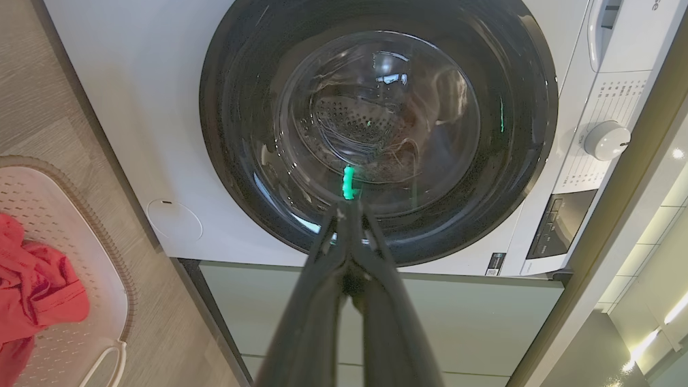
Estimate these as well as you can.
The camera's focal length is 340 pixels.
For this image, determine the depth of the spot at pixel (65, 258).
0.439 metres
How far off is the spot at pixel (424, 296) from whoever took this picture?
0.718 metres
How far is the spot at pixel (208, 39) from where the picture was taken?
0.422 metres
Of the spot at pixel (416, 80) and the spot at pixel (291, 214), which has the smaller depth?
the spot at pixel (416, 80)
